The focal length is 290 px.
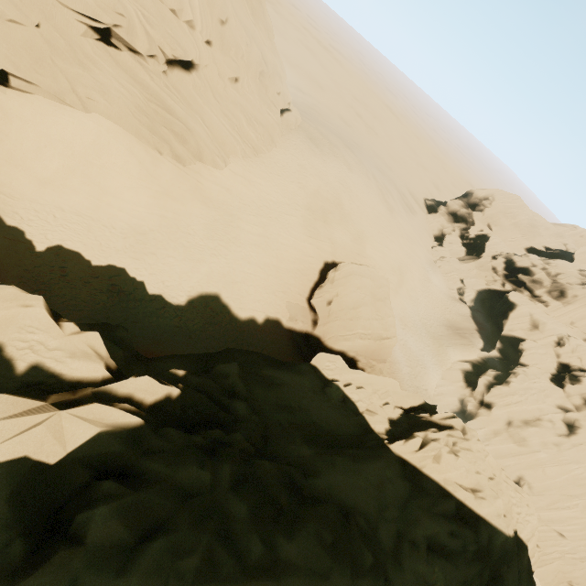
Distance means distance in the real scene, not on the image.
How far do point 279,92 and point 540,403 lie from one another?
43.7 meters

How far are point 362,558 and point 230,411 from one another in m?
5.77

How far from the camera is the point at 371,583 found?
814cm

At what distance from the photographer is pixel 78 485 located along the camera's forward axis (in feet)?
16.1

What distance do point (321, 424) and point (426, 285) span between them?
40158mm

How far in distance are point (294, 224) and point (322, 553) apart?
2588cm

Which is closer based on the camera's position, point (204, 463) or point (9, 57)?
point (204, 463)

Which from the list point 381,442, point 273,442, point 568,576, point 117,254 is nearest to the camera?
point 273,442

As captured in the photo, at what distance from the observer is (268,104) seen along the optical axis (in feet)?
103

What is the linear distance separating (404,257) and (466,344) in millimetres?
14806

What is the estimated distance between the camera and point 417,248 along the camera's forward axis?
5125cm

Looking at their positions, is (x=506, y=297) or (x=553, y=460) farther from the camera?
(x=506, y=297)

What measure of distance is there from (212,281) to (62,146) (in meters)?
12.5

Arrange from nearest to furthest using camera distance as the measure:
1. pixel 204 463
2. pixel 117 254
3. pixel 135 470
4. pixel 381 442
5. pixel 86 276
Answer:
1. pixel 135 470
2. pixel 204 463
3. pixel 381 442
4. pixel 86 276
5. pixel 117 254

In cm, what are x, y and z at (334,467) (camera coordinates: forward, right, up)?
(1080, 154, -643)

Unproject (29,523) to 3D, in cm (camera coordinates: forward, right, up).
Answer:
(432, -389, -340)

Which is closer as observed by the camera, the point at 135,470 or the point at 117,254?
the point at 135,470

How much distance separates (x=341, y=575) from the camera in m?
7.58

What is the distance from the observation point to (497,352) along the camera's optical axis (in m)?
39.8

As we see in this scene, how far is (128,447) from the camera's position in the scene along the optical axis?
18.4 ft

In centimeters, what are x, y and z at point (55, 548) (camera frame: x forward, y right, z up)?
(422, -342, -369)

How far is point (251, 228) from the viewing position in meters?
26.4

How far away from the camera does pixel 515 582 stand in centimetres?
1200
